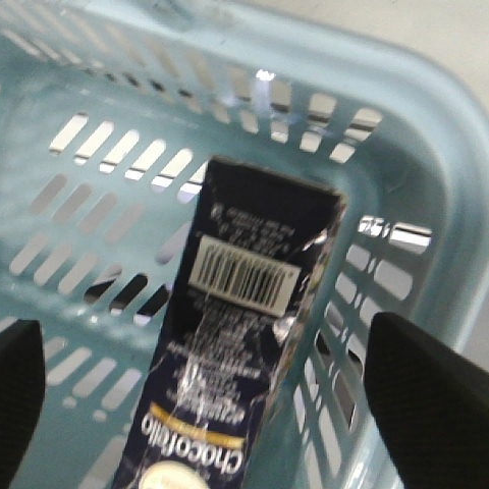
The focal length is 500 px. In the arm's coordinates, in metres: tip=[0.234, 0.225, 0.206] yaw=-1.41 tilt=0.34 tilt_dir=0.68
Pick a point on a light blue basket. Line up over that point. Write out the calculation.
Light blue basket: at (50, 129)
Going straight down, the gripper lands at: (218, 319)
Offset right in the image ≈ -0.141 m
Offset up in the image ≈ 0.078 m
Image right, in the arm's axes = (cos(yaw), sin(yaw)) = (cos(-1.41), sin(-1.41)) = (0.160, -0.987)
Image up, in the arm's axes = (-sin(yaw), cos(yaw)) = (0.987, 0.160)
Move = offset right · image right + offset up · image up = -0.141 · (0.160, -0.987) + 0.078 · (0.987, 0.160) = (0.054, 0.152) m
New position = tip + move = (0.234, 0.225) + (0.054, 0.152) = (0.288, 0.377) m
Length of the move = √(0.054² + 0.152²) = 0.161 m
Lined up before moving (within 0.02 m)? 0.161 ≥ 0.02, so no
